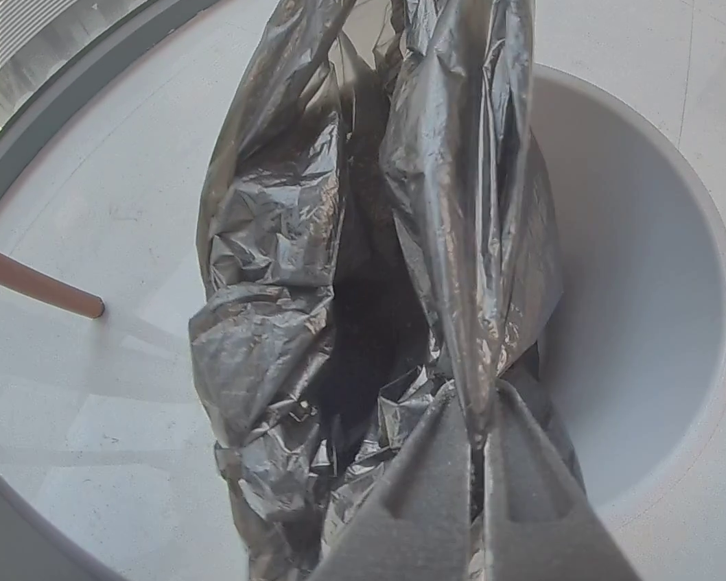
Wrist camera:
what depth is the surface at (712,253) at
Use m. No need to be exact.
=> 0.11 metres
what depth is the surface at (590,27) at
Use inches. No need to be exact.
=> 17 inches
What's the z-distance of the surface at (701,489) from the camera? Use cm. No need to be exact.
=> 26 centimetres
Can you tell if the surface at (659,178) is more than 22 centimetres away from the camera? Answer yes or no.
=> no
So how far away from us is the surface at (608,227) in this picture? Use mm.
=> 171 millimetres
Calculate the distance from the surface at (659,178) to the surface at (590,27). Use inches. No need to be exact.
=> 23 inches
